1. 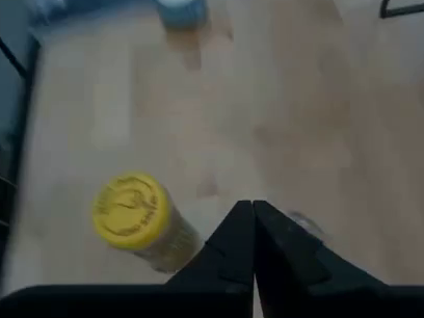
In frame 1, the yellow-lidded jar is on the left.
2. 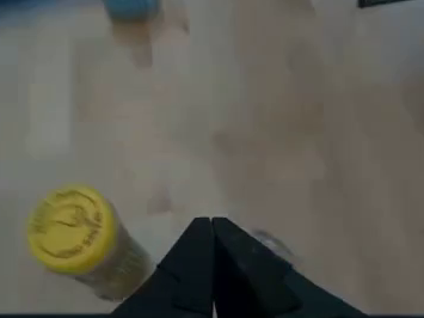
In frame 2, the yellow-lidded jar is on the left.
